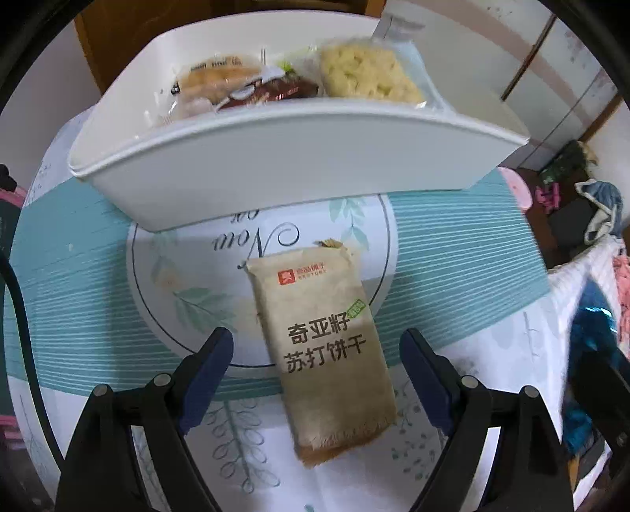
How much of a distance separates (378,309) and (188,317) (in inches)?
4.76

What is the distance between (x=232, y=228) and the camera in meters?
0.157

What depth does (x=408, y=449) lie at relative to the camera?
4.72 inches

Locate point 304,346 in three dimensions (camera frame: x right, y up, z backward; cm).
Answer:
(-0.5, -4.3, -12.7)

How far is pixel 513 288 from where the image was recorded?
0.550 feet

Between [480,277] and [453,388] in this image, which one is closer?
[453,388]

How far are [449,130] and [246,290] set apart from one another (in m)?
0.152

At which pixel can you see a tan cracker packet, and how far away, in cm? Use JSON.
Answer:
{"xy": [323, 347], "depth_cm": 12.8}

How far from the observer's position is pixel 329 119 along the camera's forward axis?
0.089 metres

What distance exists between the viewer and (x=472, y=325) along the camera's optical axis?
153 millimetres

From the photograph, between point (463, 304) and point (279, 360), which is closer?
point (279, 360)

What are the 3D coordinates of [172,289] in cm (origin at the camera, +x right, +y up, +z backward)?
(-9.3, -1.5, -14.0)

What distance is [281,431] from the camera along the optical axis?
12.0 centimetres

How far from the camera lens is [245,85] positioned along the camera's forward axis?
0.146m

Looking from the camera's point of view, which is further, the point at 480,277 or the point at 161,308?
the point at 480,277

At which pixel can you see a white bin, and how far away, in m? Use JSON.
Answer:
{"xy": [284, 157], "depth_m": 0.108}

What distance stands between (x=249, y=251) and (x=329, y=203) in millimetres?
66

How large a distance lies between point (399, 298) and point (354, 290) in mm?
36

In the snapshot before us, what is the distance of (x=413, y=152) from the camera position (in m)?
0.121
